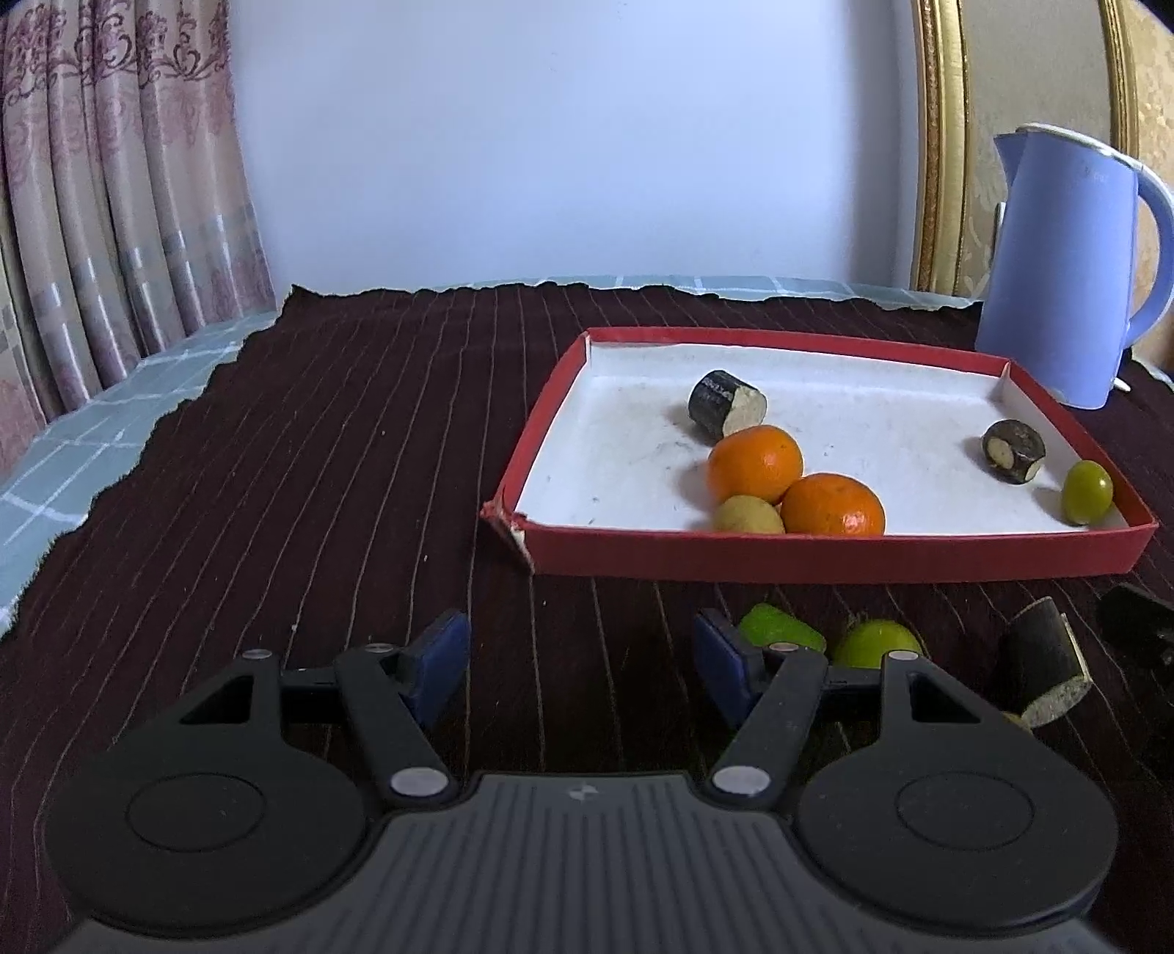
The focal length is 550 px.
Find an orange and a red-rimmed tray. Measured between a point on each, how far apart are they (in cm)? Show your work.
Orange: pixel (756, 461), depth ≈ 21.9 cm
Red-rimmed tray: pixel (601, 492), depth ≈ 26.2 cm
Offset in the image plane ≈ 6.4 cm
Depth offset = 26.2 - 21.9 = 4.3 cm
Distance = √(offset in the image plane² + depth offset²) = √(6.4² + 4.3²) = 7.7 cm
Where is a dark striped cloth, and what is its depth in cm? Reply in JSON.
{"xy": [299, 511], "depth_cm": 26.6}
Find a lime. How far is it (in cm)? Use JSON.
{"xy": [764, 624], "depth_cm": 16.1}
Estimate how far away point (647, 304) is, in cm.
49.9
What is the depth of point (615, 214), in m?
0.80
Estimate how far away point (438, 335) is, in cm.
46.6
